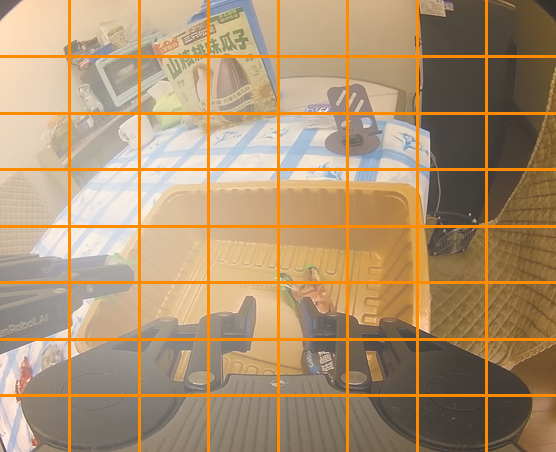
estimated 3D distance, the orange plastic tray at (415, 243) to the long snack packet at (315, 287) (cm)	9.0
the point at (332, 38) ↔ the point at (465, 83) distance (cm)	59.7
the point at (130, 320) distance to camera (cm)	22.8
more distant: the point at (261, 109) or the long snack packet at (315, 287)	point at (261, 109)
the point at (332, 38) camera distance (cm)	81.6
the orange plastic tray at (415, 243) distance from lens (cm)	16.8
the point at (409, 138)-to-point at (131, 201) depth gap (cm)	7.1
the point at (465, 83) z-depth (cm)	49.0
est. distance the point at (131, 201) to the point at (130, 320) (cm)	29.2
